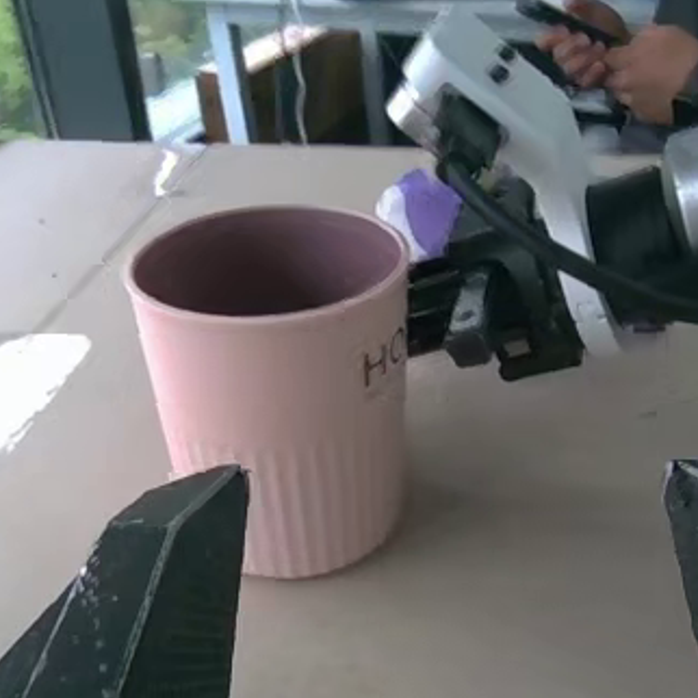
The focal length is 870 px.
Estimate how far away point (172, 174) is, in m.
0.565
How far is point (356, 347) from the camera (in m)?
0.227
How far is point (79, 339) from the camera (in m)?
0.388
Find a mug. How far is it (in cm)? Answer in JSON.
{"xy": [276, 382], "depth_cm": 22.3}
